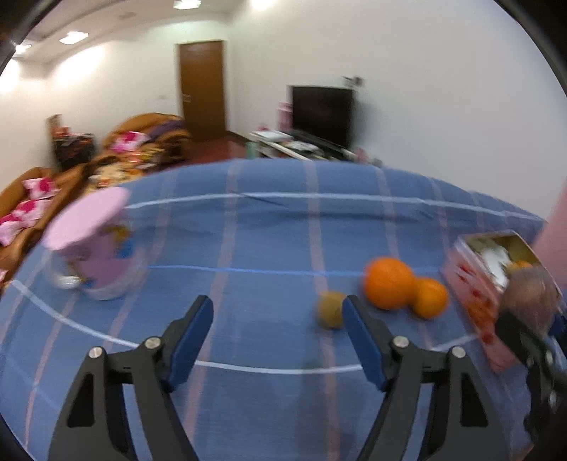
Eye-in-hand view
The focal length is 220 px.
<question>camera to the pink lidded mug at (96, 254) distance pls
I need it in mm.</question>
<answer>The z-distance from the camera to the pink lidded mug at (96, 254) is 135mm.</answer>
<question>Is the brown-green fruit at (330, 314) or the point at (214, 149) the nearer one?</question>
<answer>Weighing the brown-green fruit at (330, 314) against the point at (214, 149) for camera distance, the nearer is the brown-green fruit at (330, 314).</answer>
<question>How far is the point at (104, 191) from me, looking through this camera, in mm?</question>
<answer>Relative to the camera, the point at (104, 191) sits at a depth of 172mm.</answer>
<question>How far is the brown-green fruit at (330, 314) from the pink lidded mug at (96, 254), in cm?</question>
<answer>Between the brown-green fruit at (330, 314) and the pink lidded mug at (96, 254), the distance is 19.7cm.</answer>
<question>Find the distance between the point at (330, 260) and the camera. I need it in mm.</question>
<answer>From where the picture was taken, the point at (330, 260) is about 210mm away.</answer>
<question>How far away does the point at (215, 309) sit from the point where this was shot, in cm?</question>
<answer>The camera sees the point at (215, 309) at a depth of 16.6cm.</answer>
